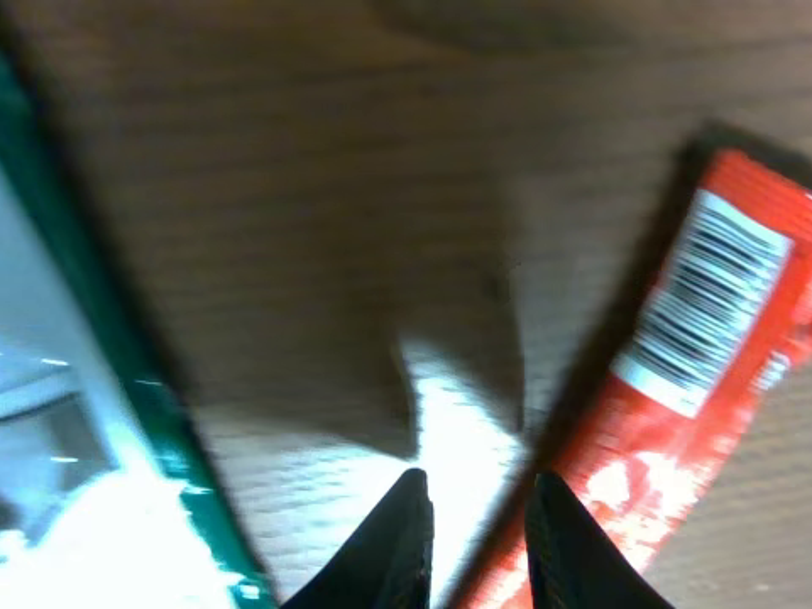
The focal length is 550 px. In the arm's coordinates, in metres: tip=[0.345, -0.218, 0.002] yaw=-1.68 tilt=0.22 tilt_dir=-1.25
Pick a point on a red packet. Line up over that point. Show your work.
Red packet: at (772, 252)
Where the gripper would land: (459, 462)
Gap right in the image: about 0.048 m
Gap up in the image: about 0.042 m
Image right, in the arm's axes = (cos(yaw), sin(yaw)) = (cos(-1.68), sin(-1.68)) = (-0.109, -0.994)
Image up, in the arm's axes = (-sin(yaw), cos(yaw)) = (0.994, -0.109)
Move = gap right * image right + gap up * image up = 0.048 * (-0.109, -0.994) + 0.042 * (0.994, -0.109) = (0.037, -0.052) m
Target = tip + move = (0.345, -0.218) + (0.037, -0.052) = (0.382, -0.270) m
Length of the move = sqrt(0.037^2 + (-0.052)^2) = 0.064 m
Lined up already (within 0.02 m)? 0.064 >= 0.02, so no
